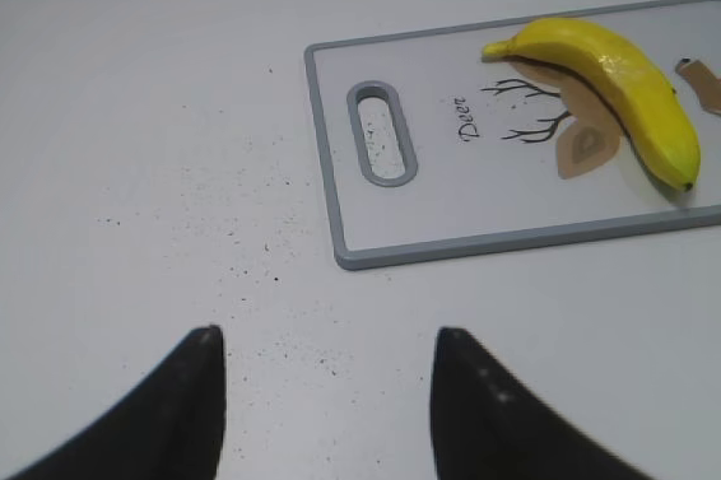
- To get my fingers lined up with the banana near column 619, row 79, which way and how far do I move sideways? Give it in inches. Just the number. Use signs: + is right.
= 8.2
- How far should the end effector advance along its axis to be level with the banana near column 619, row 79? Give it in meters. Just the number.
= 0.347
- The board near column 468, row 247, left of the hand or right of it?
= right
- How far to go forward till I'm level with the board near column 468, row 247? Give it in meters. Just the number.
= 0.255
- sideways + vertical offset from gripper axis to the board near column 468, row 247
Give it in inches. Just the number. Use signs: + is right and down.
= (3.5, 3.4)
